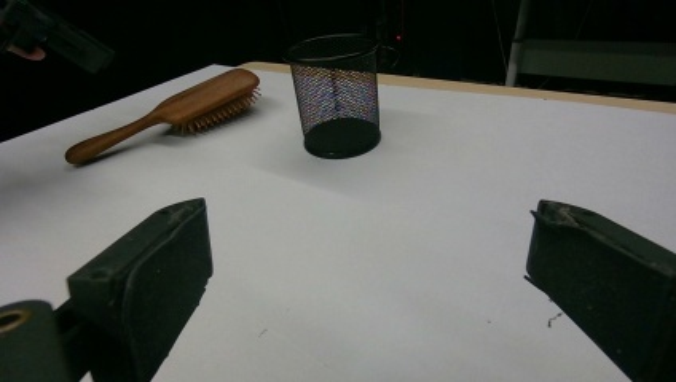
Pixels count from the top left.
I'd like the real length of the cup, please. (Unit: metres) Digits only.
0.125

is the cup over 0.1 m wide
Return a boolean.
false

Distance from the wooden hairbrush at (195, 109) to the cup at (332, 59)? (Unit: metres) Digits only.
0.207

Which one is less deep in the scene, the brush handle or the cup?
cup

